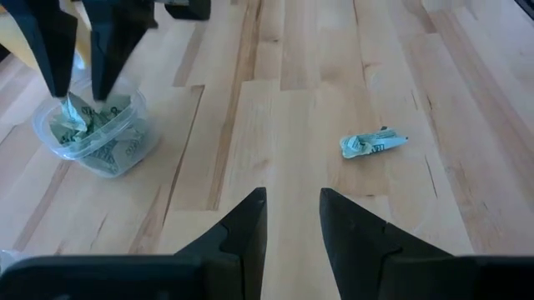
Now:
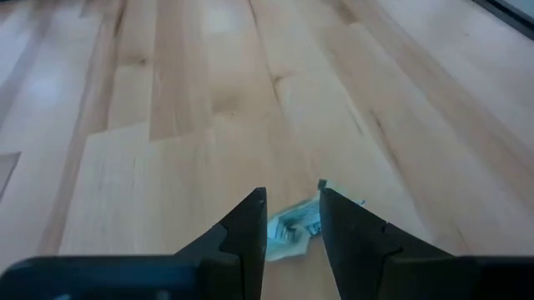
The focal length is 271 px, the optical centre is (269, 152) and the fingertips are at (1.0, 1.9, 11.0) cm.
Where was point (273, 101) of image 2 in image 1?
[361, 79]
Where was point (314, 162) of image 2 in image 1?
[381, 117]
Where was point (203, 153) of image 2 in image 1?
[312, 103]
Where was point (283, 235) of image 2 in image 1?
[357, 145]
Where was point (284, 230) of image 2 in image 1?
[358, 143]
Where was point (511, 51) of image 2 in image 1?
out of view
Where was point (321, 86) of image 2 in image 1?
[397, 75]
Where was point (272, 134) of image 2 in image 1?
[357, 99]
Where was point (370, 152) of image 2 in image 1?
[419, 118]
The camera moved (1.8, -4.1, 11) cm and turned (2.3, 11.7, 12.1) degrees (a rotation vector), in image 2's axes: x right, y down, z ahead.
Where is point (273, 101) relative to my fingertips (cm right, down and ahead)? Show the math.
Match in image 1: (361, 79)
Lens distortion: small
Without the rotation = (361, 79) rotated by (-2.3, -11.7, -12.1) degrees = (287, 82)
Parallax in y = 82 - 101 = -19 px
Pixels from centre = 82 - 152 = -70 px
Depth = (focal length × move down - pixels from centre × move ahead) / parallax = (271 × (-4.1) - (-70) × 11) / (-19) = (-1111.1 - (-770)) / (-19) = -341.1 / (-19) = 18.0 cm
Right of the camera = (x - centre x) × depth / focal length = (273 - 269) × 18.0 / 271 = 0.3 cm
Down from the camera = (y - centre y) × depth / focal length = (101 - 152) × 18.0 / 271 = -3.4 cm
Offset = (right, down, depth) - fingertips = (0.3, -3.4, 18.0) - (1.0, 1.9, 11.0) = (-0.7, -5.3, 7.0) cm
Between the fingers? no
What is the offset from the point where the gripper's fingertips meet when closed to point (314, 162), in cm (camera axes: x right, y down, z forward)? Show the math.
Match in image 1: (381, 117)
Lens distortion: small
Without the rotation = (381, 117) rotated by (-2.3, -11.7, -12.1) degrees = (313, 114)
Parallax in y = 114 - 162 = -48 px
Pixels from centre = 114 - 152 = -38 px
Depth = (focal length × move down - pixels from centre × move ahead) / parallax = (271 × (-4.1) - (-38) × 11) / (-48) = (-1111.1 - (-418)) / (-48) = -693.1 / (-48) = 14.4 cm
Right of the camera = (x - centre x) × depth / focal length = (314 - 269) × 14.4 / 271 = 2.4 cm
Down from the camera = (y - centre y) × depth / focal length = (162 - 152) × 14.4 / 271 = 0.5 cm
Offset = (right, down, depth) - fingertips = (2.4, 0.5, 14.4) - (1.0, 1.9, 11.0) = (1.4, -1.4, 3.4) cm
Between the fingers? no
